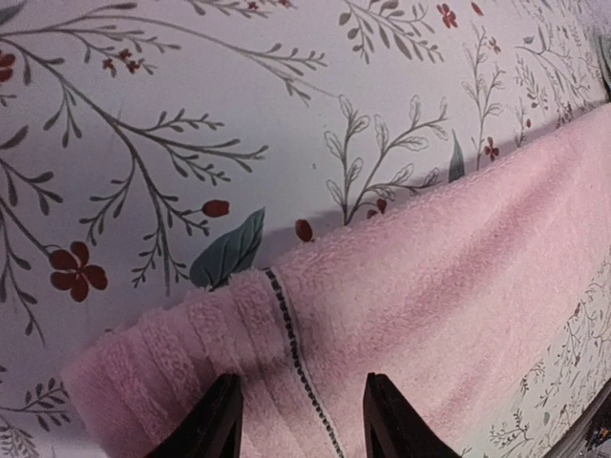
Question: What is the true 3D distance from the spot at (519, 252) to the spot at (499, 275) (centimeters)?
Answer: Roughly 2.3 cm in a straight line.

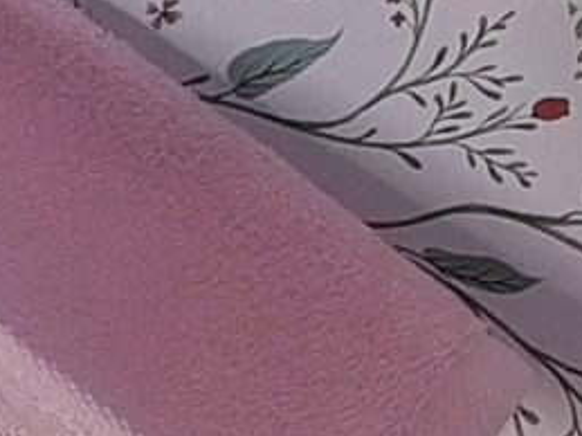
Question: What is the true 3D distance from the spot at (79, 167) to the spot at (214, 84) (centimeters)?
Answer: Roughly 4.4 cm in a straight line.

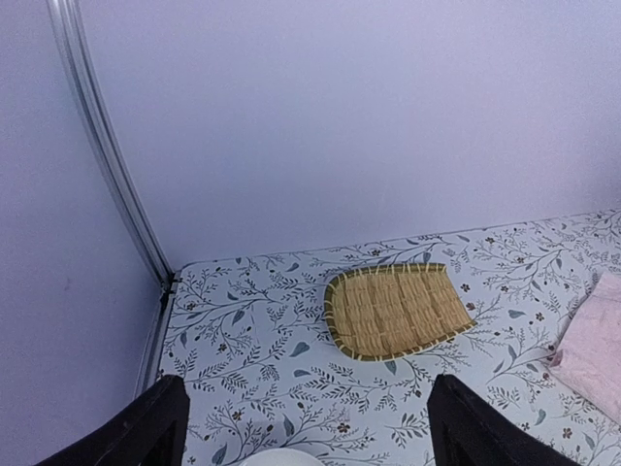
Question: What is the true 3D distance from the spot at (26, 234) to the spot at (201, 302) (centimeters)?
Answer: Roughly 31.5 cm in a straight line.

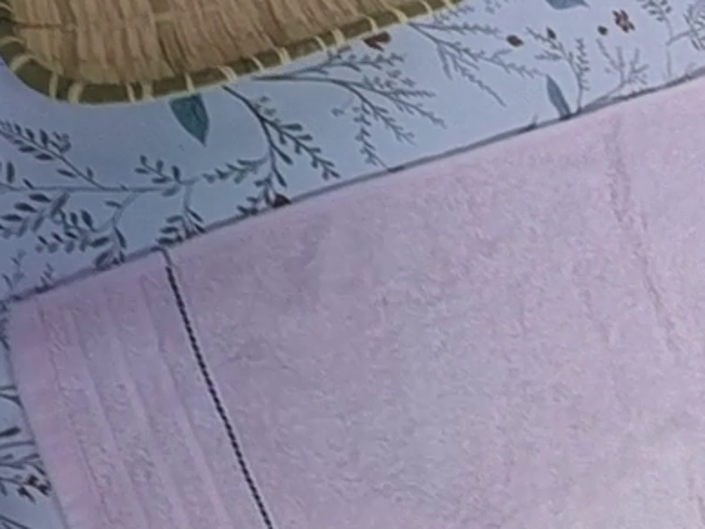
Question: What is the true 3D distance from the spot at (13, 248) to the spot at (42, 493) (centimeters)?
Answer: Roughly 9.8 cm in a straight line.

